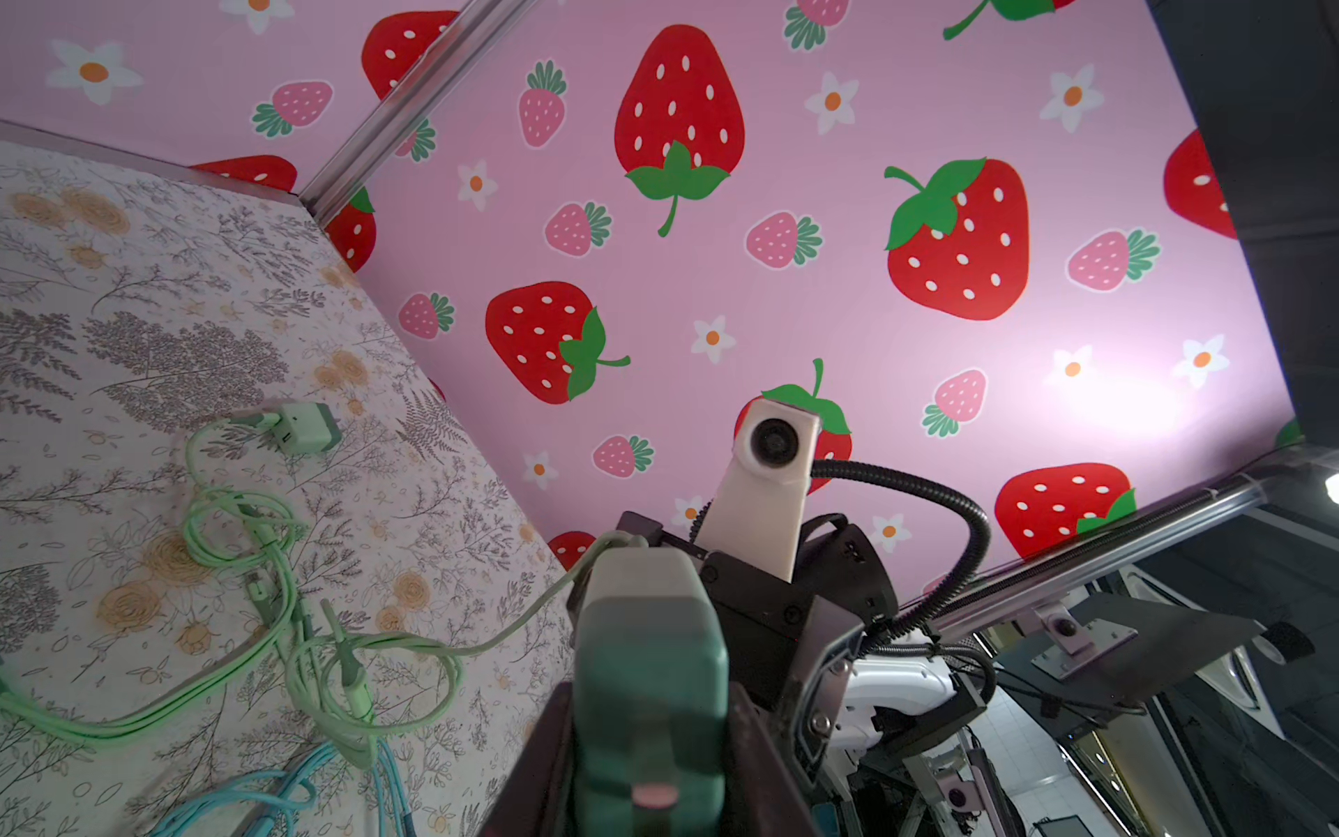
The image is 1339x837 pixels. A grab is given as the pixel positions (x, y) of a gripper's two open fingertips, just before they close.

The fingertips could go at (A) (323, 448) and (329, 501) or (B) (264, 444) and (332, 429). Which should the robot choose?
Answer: B

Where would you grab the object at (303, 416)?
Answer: [[248, 404], [340, 459]]

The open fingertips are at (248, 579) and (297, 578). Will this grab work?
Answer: Yes

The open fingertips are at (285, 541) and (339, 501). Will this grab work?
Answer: No

